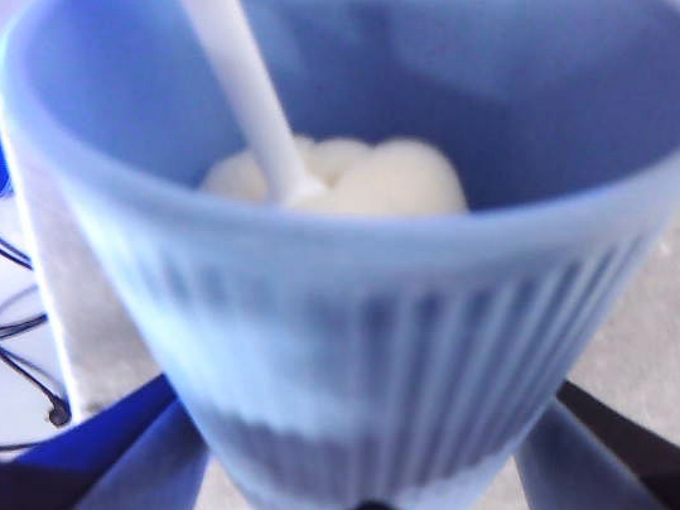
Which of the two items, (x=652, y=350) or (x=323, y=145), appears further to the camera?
(x=652, y=350)

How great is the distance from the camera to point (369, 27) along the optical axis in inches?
3.99

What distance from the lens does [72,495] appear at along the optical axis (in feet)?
0.210

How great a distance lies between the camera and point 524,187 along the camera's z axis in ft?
0.335

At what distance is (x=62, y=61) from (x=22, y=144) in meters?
0.077

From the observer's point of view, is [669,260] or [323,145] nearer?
[323,145]

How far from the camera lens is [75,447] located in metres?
0.077

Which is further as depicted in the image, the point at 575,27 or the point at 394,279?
the point at 575,27

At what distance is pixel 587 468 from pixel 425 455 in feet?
0.092

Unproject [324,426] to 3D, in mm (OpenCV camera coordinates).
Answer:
(-2, 19, 64)

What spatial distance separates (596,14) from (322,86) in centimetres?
4.9

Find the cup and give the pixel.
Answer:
(367, 316)

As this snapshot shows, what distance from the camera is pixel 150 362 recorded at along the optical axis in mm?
174

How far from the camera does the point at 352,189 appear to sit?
0.370 feet

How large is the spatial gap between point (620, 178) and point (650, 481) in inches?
1.56

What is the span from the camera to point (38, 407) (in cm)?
103.4

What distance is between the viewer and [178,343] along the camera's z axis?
63mm

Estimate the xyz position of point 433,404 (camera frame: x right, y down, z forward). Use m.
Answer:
(0.010, 0.016, 0.061)
